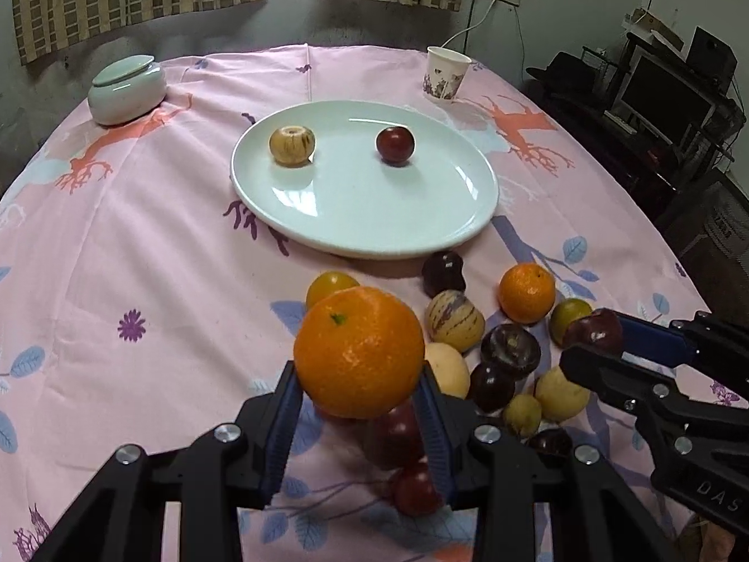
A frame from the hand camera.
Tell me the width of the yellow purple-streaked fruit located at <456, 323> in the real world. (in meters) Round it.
0.03 m
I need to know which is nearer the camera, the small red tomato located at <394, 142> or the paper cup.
the small red tomato
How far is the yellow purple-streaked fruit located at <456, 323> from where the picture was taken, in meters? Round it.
0.20 m
